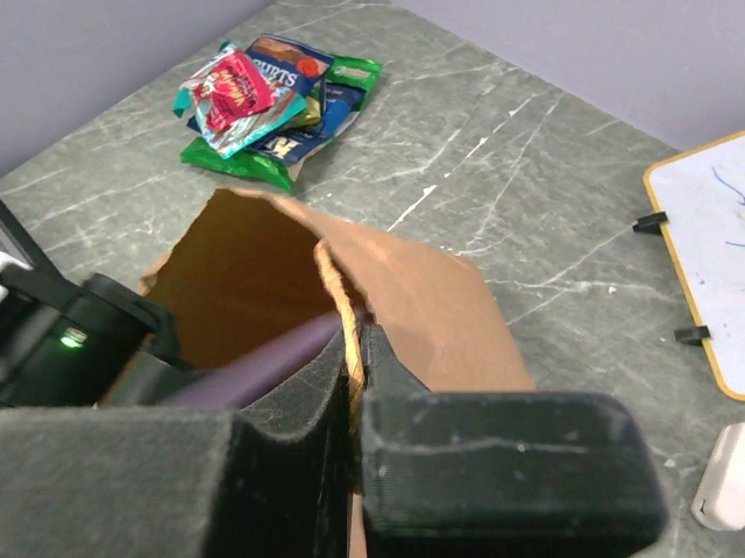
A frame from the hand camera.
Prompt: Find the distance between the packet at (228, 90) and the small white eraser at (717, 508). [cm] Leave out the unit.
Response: 69.0

